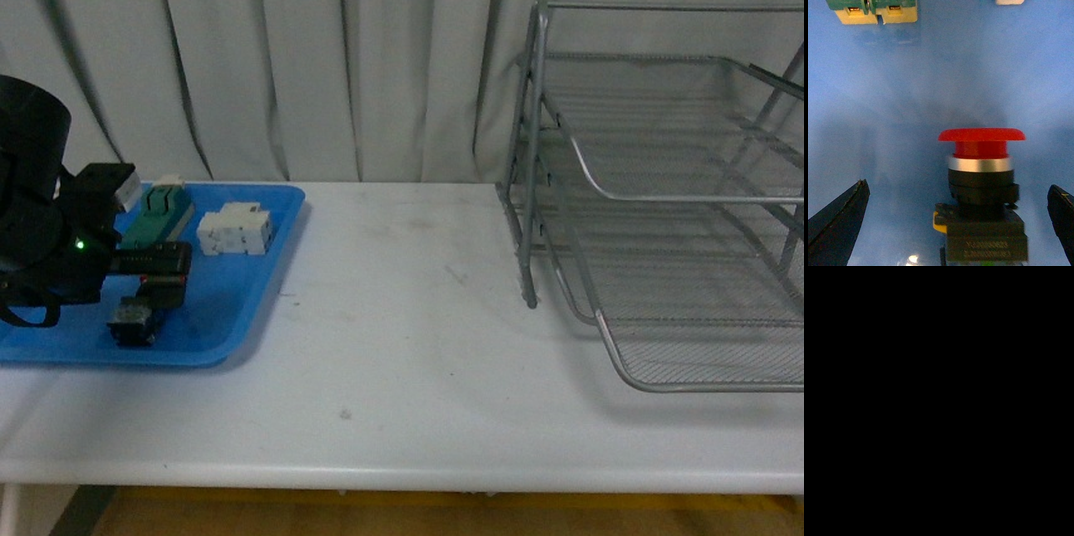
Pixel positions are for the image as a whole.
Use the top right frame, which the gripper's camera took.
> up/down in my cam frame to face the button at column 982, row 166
To be aimed dead at the button at column 982, row 166, I should move in my camera view up.
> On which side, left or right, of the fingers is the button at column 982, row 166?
From the hand's current position, the button at column 982, row 166 is to the right.
